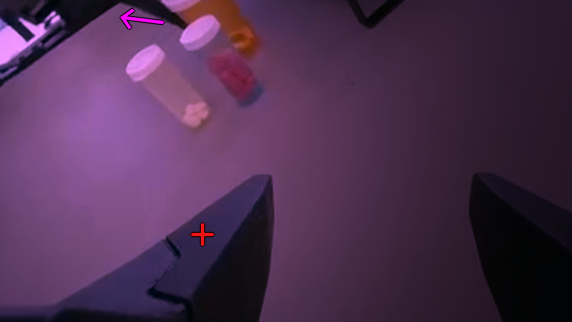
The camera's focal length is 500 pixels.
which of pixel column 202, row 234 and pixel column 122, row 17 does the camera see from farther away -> Pixel column 122, row 17
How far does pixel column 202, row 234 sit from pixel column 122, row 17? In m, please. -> 0.511 m
